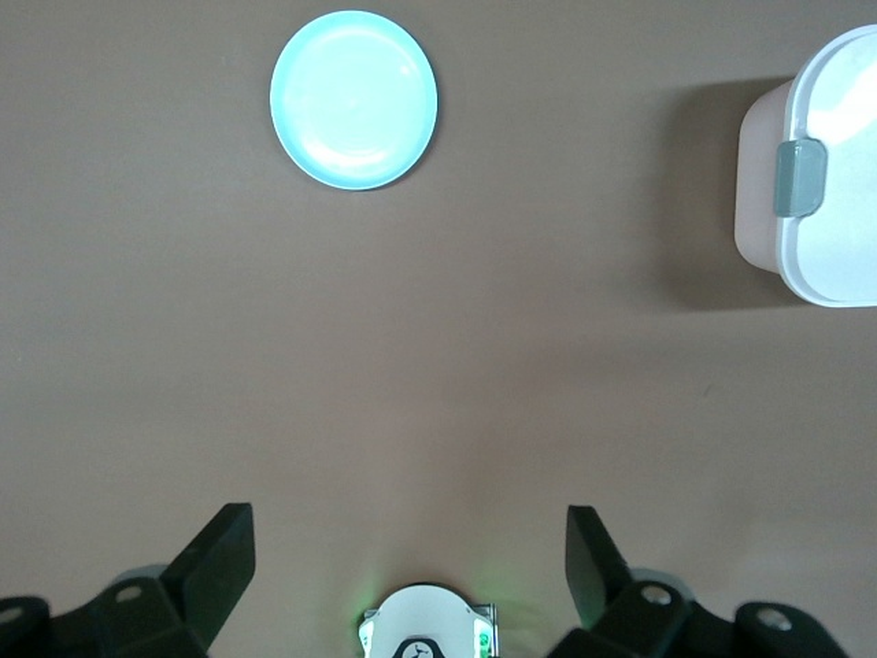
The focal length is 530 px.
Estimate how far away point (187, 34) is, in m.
0.586
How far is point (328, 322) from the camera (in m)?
0.659
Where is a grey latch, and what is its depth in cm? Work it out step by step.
Position in the image: (802, 158)
Opposite edges: (798, 217), (803, 139)
Size in the image = sqrt((803 - 798)**2 + (217 - 139)**2) = 78 px
Real size ~ 6.6 cm
Depth = focal length * real size / size in the image = 530 * 6.6 / 78 = 44.8 cm
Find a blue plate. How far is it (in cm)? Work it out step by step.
Position in the image: (354, 96)
Opposite edges: (270, 100), (436, 100)
Size in the image = 436 - 270 = 166 px
Real size ~ 18.4 cm
Depth = focal length * real size / size in the image = 530 * 18.4 / 166 = 58.7 cm
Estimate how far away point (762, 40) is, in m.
0.576
